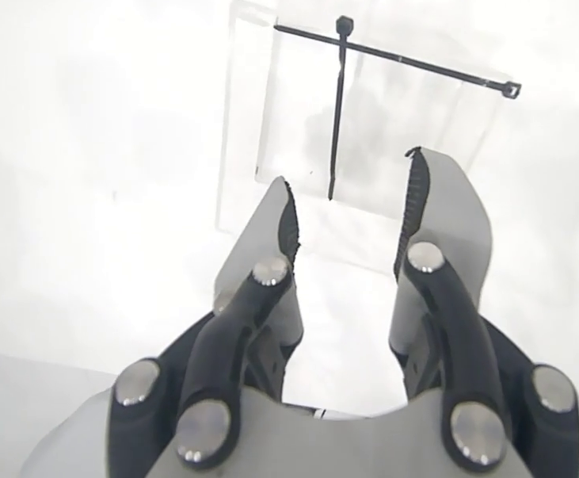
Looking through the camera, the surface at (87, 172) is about 21 cm away.
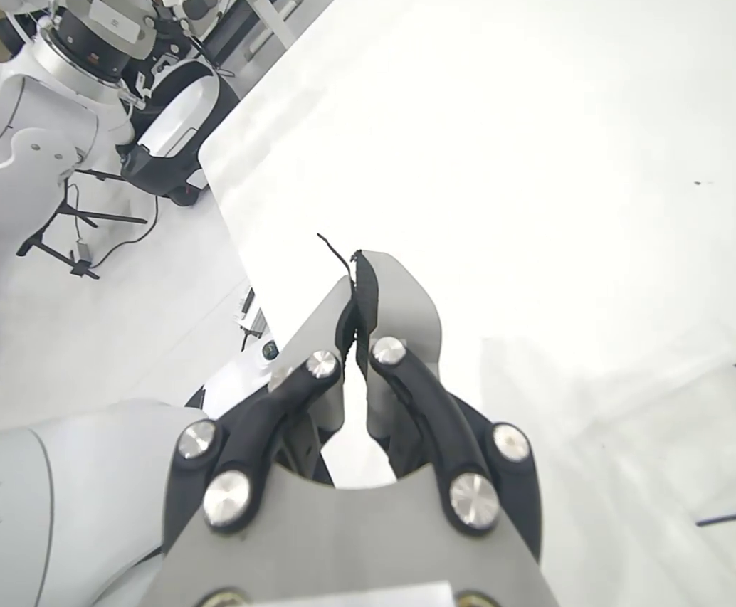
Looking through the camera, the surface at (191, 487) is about 7 cm away.
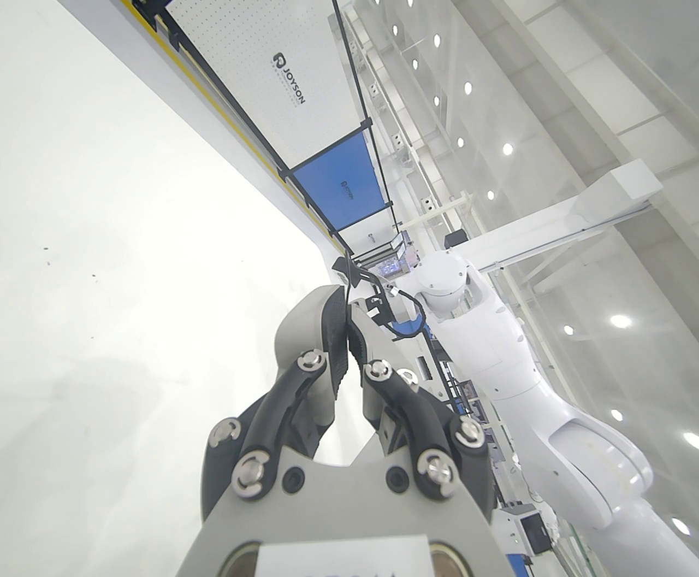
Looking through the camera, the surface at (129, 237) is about 23 cm away.
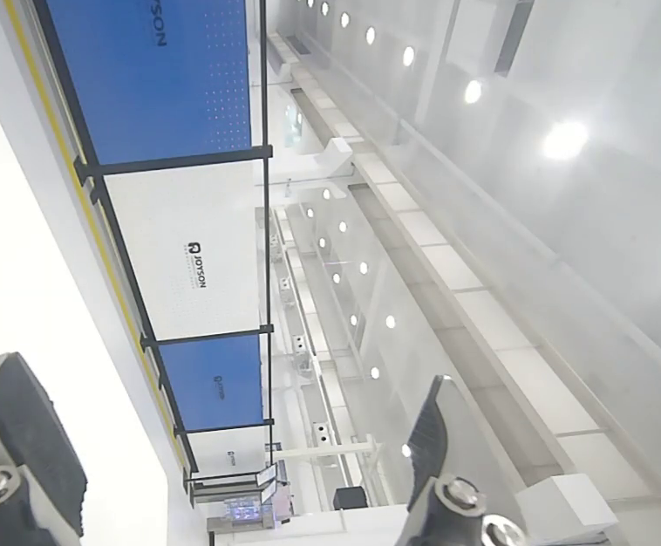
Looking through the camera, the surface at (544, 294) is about 382 cm away.
